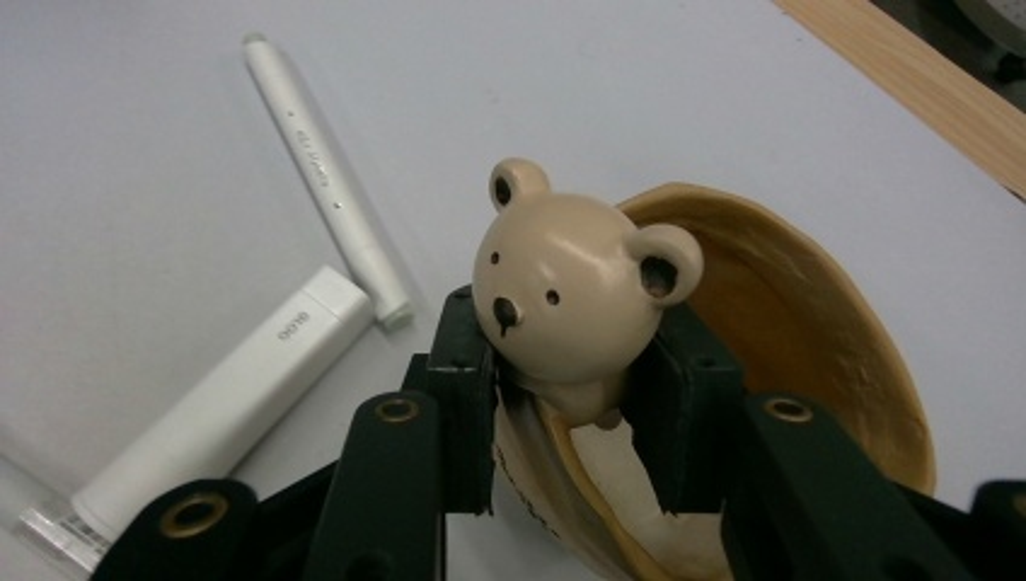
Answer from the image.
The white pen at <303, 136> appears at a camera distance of twenty centimetres.
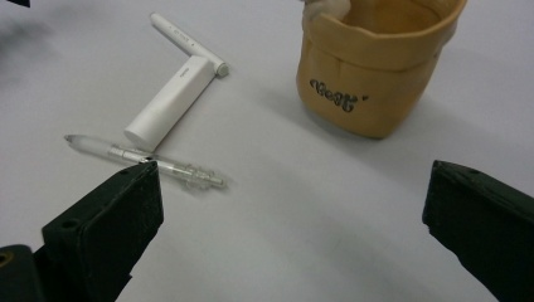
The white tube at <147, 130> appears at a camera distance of nineteen centimetres.
